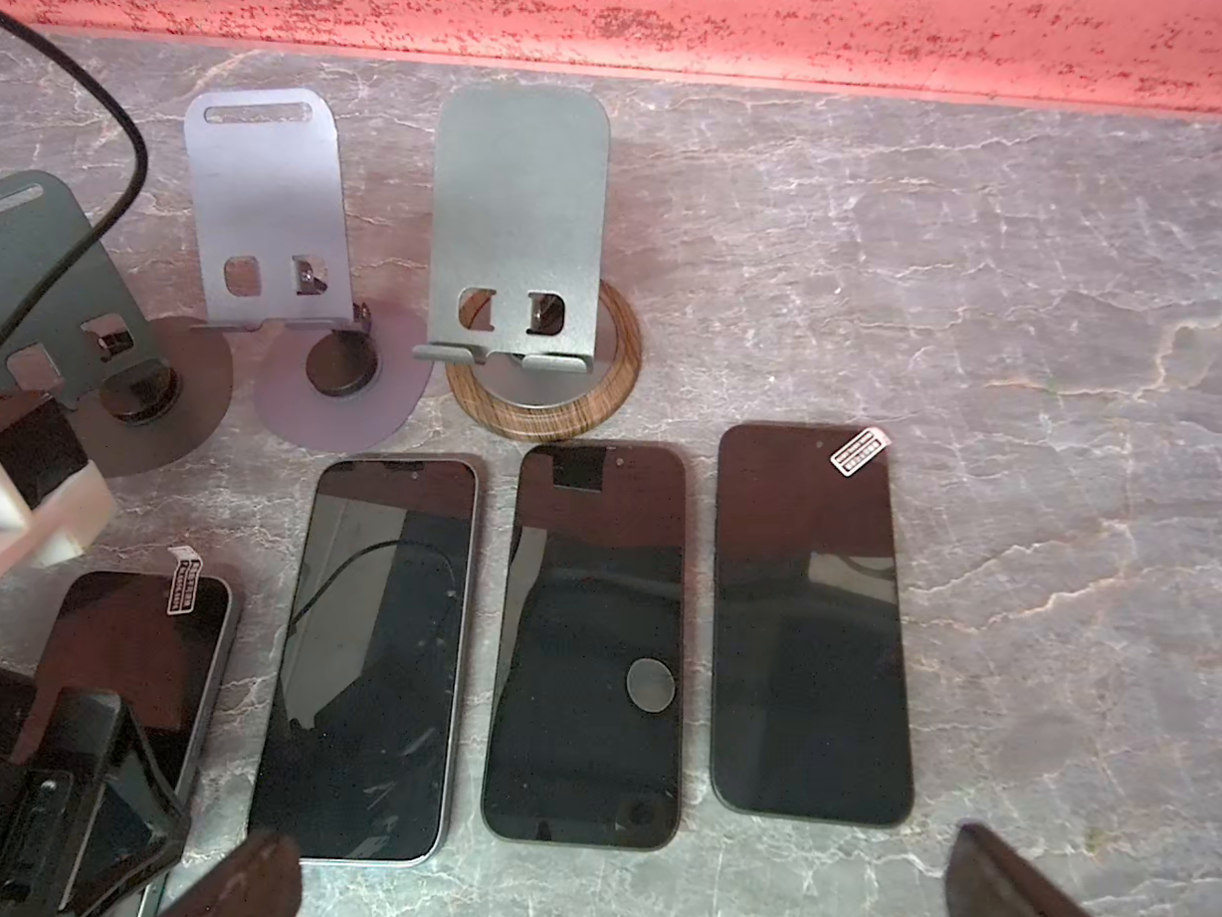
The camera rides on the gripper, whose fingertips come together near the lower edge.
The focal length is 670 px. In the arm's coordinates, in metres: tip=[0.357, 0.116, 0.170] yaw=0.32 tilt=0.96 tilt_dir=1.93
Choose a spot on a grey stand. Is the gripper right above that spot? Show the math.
Grey stand: pixel (520, 198)
Where the gripper would land: (630, 873)
Error right in the image ≈ -0.034 m
Error up in the image ≈ 0.212 m
Image right, in the arm's axes = (cos(yaw), sin(yaw)) = (cos(0.32), sin(0.32)) = (0.949, 0.315)
Image up, in the arm's axes = (-sin(yaw), cos(yaw)) = (-0.315, 0.949)
Move = error right · image right + error up · image up = -0.034 · (0.949, 0.315) + 0.212 · (-0.315, 0.949) = (-0.099, 0.190) m
Goal = tip + move = (0.357, 0.116) + (-0.099, 0.190) = (0.258, 0.306) m
Distance to move = √((-0.099)² + 0.190²) = 0.214 m
Lined up (within 0.02 m)? 0.214 ≥ 0.02, so no
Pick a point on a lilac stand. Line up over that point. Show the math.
Lilac stand: pixel (269, 198)
Where the gripper would land: (630, 873)
Error right in the image ≈ -0.130 m
Error up in the image ≈ 0.213 m
Image right, in the arm's axes = (cos(yaw), sin(yaw)) = (cos(0.32), sin(0.32)) = (0.949, 0.315)
Image up, in the arm's axes = (-sin(yaw), cos(yaw)) = (-0.315, 0.949)
Move = error right · image right + error up · image up = -0.130 · (0.949, 0.315) + 0.213 · (-0.315, 0.949) = (-0.190, 0.161) m
Goal = tip + move = (0.357, 0.116) + (-0.190, 0.161) = (0.167, 0.277) m
Distance to move = √((-0.190)² + 0.161²) = 0.249 m
Lined up to begin with (within 0.02 m)? 0.249 ≥ 0.02, so no
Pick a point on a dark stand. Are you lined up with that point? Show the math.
Dark stand: pixel (9, 261)
Where the gripper would land: (630, 873)
Error right in the image ≈ -0.231 m
Error up in the image ≈ 0.194 m
Image right, in the arm's axes = (cos(yaw), sin(yaw)) = (cos(0.32), sin(0.32)) = (0.949, 0.315)
Image up, in the arm's axes = (-sin(yaw), cos(yaw)) = (-0.315, 0.949)
Move = error right · image right + error up · image up = -0.231 · (0.949, 0.315) + 0.194 · (-0.315, 0.949) = (-0.280, 0.111) m
Goal = tip + move = (0.357, 0.116) + (-0.280, 0.111) = (0.077, 0.227) m
Distance to move = √((-0.280)² + 0.111²) = 0.301 m
Lined up (within 0.02 m)? 0.301 ≥ 0.02, so no
